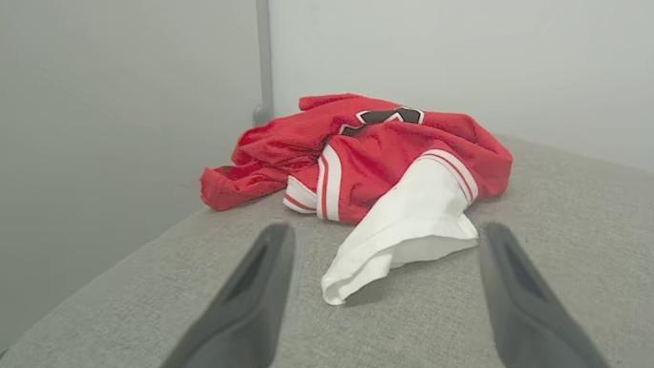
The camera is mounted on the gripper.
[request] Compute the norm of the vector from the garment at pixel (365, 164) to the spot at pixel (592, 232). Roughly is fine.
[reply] Roughly 0.19 metres
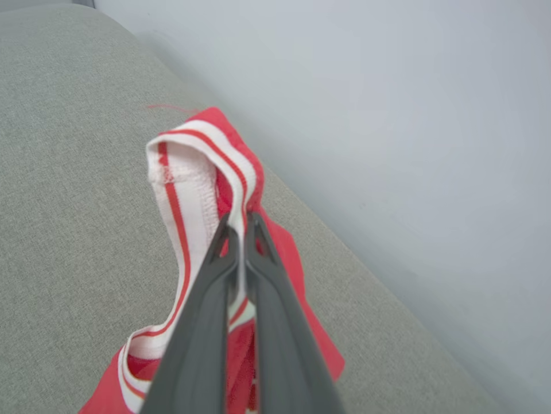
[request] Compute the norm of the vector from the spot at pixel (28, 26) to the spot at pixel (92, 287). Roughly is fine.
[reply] Roughly 0.47 metres
